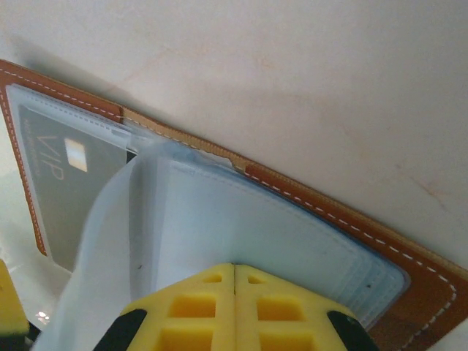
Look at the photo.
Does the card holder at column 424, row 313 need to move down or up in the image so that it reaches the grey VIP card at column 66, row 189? up
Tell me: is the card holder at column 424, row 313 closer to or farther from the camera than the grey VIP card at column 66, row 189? closer
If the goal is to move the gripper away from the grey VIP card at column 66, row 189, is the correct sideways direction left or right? right
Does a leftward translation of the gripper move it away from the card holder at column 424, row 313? yep
